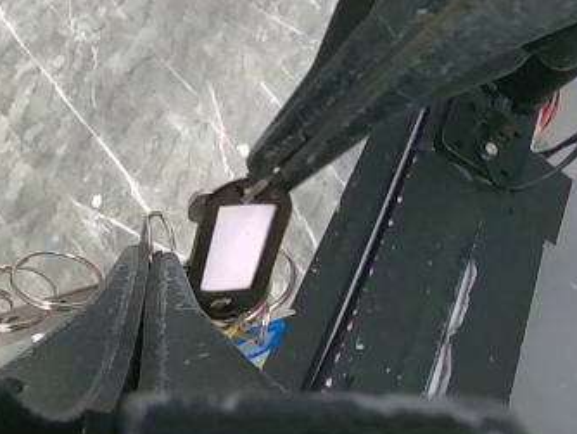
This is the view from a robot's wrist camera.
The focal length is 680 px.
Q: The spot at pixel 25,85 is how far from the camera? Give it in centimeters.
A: About 39.8 centimeters from the camera.
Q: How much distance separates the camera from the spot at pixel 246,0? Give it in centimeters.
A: Around 49.8 centimeters.
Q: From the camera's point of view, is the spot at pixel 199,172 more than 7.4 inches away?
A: yes
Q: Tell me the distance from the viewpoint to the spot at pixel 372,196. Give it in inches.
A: I'd say 19.0 inches.
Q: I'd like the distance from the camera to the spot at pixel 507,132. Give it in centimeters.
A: Maybe 54.0 centimeters.
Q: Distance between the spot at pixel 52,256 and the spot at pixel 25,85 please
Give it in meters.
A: roughly 0.113 meters
